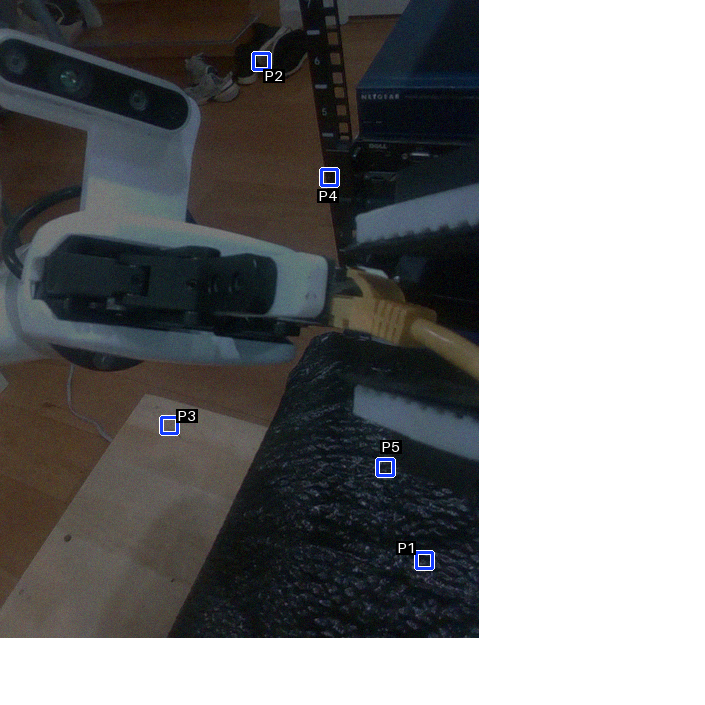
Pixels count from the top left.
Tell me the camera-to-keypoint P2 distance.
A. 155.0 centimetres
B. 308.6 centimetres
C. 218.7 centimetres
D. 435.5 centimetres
B
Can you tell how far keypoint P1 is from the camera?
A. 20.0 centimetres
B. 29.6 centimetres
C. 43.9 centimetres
C
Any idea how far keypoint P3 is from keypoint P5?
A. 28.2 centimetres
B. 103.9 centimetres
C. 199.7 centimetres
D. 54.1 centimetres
A
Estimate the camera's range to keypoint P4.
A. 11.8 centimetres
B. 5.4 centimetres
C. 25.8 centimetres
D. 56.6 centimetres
D
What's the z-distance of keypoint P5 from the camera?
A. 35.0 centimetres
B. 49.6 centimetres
B
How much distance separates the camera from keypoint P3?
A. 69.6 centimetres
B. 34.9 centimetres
A
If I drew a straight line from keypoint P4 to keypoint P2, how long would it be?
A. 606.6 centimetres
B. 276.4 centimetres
B
